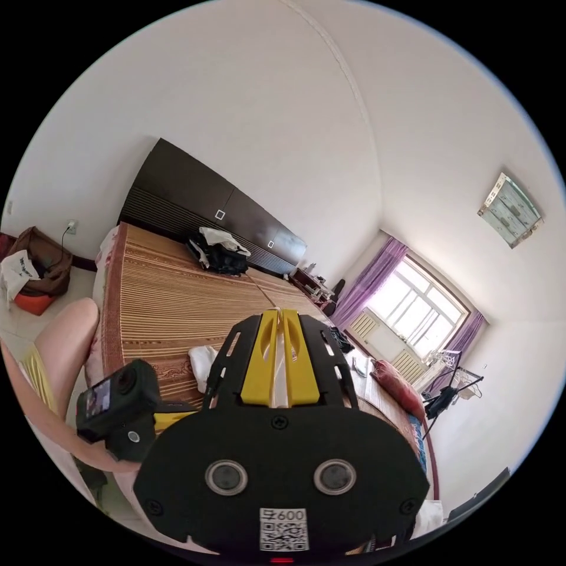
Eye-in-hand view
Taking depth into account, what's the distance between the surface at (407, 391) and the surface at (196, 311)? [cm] 187 centimeters
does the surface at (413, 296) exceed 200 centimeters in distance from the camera yes
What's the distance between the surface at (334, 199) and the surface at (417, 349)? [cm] 442 centimeters
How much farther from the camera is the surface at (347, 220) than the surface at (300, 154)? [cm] 148 centimeters
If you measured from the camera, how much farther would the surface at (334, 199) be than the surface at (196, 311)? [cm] 161 centimeters
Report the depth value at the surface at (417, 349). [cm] 354 centimeters
